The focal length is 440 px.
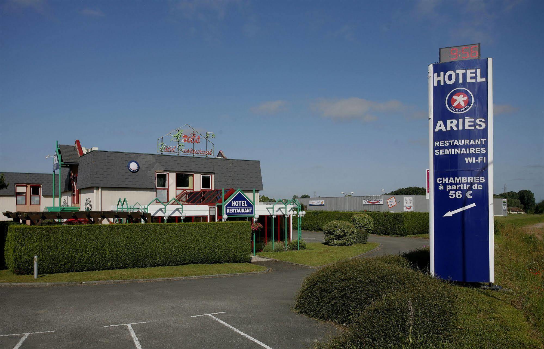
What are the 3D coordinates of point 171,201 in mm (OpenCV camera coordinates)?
(-5879, 1577, 25359)

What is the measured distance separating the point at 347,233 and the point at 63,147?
21.8 m

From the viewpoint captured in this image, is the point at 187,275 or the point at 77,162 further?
the point at 77,162

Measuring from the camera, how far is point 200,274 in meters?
18.1

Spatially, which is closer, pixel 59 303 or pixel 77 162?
pixel 59 303

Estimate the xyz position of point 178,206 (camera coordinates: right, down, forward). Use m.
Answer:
(-5.28, 1.79, 24.56)

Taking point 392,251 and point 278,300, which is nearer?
point 278,300

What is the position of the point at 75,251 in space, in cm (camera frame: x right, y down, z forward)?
(-808, 316, 1791)

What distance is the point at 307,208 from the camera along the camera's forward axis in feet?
255

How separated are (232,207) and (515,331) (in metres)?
17.2

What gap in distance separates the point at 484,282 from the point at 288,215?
1652 cm

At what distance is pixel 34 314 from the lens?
35.9 ft

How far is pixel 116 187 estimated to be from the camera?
94.1 ft

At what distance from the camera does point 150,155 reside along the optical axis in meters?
30.2

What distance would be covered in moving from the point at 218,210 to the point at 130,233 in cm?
703

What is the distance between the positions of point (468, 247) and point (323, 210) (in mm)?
62050

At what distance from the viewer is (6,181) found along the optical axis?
40.3 metres

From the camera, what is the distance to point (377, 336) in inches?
288

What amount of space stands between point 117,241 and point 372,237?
28370 mm

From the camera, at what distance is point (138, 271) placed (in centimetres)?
1845

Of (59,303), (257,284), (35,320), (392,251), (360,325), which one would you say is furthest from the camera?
(392,251)

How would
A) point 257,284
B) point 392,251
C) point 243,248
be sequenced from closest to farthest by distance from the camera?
point 257,284
point 243,248
point 392,251

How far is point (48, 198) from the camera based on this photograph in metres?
41.8
